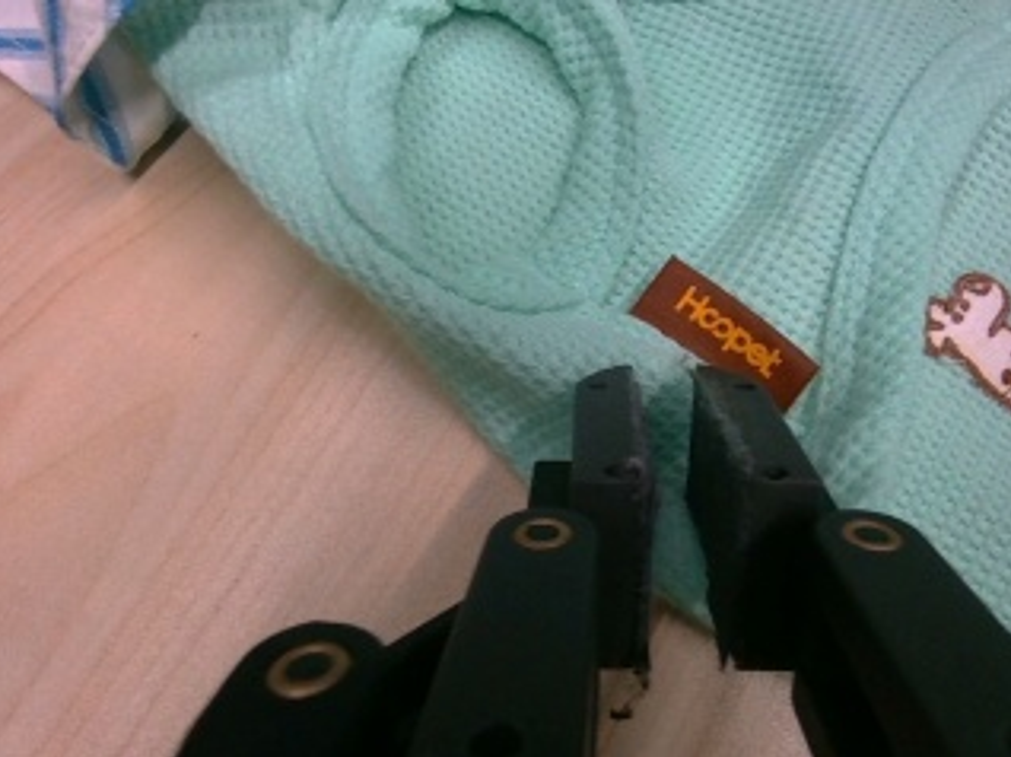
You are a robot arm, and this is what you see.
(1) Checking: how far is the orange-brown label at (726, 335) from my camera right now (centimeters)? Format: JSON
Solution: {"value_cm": 9.6}
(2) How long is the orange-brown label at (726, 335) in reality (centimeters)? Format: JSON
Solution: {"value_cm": 2.6}
